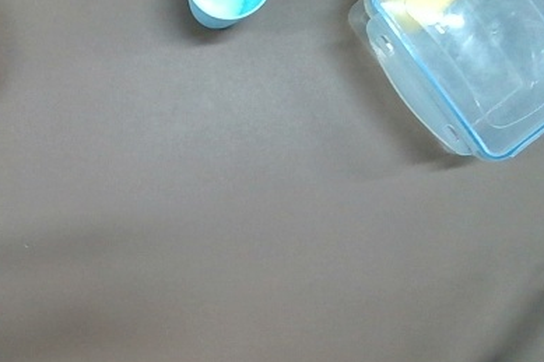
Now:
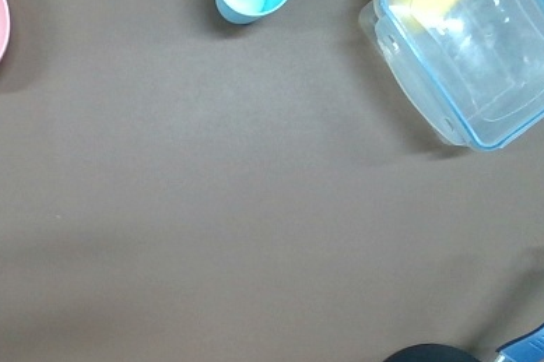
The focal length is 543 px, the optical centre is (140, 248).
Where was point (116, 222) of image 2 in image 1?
[89, 251]
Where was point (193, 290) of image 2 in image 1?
[177, 321]
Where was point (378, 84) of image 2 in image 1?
[372, 89]
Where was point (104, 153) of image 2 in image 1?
[72, 175]
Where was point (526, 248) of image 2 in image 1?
[542, 263]
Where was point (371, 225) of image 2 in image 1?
[370, 244]
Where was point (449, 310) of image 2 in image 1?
[459, 335]
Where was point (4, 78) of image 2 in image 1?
out of view
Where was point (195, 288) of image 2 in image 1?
[178, 320]
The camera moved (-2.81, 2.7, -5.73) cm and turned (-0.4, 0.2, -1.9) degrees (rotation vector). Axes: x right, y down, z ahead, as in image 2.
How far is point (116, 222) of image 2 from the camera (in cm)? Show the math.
Same point in image 1: (89, 251)
Lens distortion: small
Corrected for the turn = (89, 251) rotated by (0.4, -0.2, 1.9) degrees = (87, 245)
Shift in x = 87 - 116 = -29 px
Pixels from centre = 87 - 140 = -53 px
Depth = (focal length × move right - pixels from centre × move ahead) / shift = (543 × (-2.81) - (-53) × (-5.73)) / (-29) = (-1525.83 - 303.69) / (-29) = -1829.52 / (-29) = 63.1 cm
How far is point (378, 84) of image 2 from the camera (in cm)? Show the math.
Same point in image 1: (372, 89)
Lens distortion: small
Corrected for the turn = (372, 89) rotated by (0.4, -0.2, 1.9) degrees = (375, 93)
Shift in y = 93 - 84 = 9 px, too small to triangulate
Estimated depth ≈ 59.9 cm
